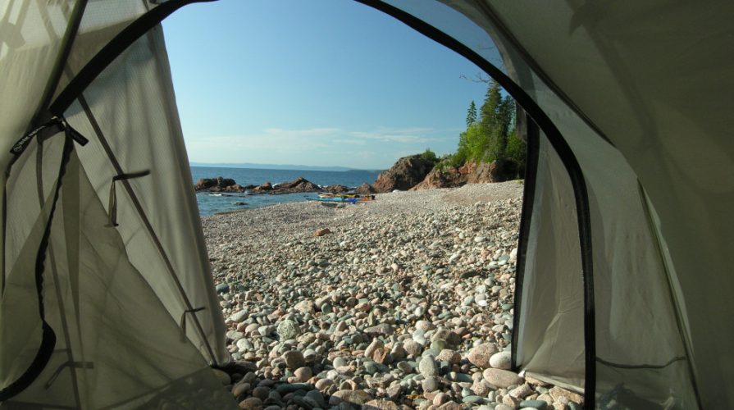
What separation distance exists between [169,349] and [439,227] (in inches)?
334

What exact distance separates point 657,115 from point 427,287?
4397 mm

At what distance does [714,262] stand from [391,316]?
11.0 feet

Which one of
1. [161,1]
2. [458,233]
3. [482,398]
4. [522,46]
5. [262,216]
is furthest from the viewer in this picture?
[262,216]

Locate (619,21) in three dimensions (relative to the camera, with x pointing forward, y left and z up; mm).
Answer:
(1668, -954, 693)

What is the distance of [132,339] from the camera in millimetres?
2174

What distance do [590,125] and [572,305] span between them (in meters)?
1.35

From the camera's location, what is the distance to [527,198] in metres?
2.97

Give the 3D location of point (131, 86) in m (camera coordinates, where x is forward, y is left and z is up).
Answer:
(2.61, 1.39, 0.70)

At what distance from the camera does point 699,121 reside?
1.66 m

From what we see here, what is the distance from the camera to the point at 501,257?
6.39 metres

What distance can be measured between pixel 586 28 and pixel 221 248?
11.4 m

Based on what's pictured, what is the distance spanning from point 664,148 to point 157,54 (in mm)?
2760

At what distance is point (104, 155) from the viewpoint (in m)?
2.55

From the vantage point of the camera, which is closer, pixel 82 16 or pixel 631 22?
pixel 631 22

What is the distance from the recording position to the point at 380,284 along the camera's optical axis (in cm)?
608

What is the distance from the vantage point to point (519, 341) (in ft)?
10.8

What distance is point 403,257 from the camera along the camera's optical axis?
306 inches

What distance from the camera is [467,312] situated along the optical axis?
4633 mm

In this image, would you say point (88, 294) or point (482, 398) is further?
point (482, 398)

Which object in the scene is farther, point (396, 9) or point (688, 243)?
point (396, 9)

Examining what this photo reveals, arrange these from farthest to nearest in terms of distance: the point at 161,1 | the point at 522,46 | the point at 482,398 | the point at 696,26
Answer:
the point at 482,398 > the point at 161,1 > the point at 522,46 > the point at 696,26

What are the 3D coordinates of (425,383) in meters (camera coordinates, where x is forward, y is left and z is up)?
(3.15, -0.42, -1.27)
